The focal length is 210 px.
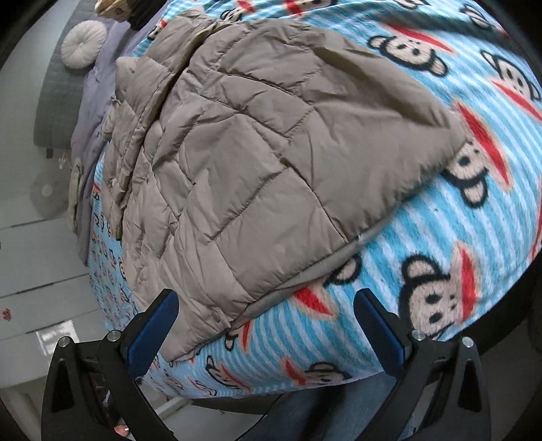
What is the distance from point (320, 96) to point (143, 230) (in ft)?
1.031

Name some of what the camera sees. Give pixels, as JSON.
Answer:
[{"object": "lilac sheet", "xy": [98, 94]}, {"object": "round white cushion", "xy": [83, 44]}]

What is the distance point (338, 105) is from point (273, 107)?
0.056 m

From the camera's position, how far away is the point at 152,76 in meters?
0.229

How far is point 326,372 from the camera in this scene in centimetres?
15.3

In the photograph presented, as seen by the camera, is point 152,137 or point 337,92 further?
point 152,137

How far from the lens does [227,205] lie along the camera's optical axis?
18.3cm

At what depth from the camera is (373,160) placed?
115 mm

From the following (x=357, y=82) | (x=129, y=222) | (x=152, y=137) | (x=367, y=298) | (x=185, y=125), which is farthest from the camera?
(x=129, y=222)

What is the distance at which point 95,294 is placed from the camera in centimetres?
87.4

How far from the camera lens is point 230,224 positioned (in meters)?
0.183

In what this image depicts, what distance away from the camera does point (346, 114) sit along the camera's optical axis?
0.127m

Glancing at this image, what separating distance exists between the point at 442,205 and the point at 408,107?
0.070 meters

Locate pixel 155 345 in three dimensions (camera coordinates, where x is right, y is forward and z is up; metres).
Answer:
(-0.050, 0.076, -0.052)

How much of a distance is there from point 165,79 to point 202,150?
0.521ft

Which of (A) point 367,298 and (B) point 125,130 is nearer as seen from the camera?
(A) point 367,298

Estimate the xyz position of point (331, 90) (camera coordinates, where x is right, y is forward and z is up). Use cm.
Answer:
(5.2, 13.1, 11.1)

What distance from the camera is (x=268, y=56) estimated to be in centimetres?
15.6
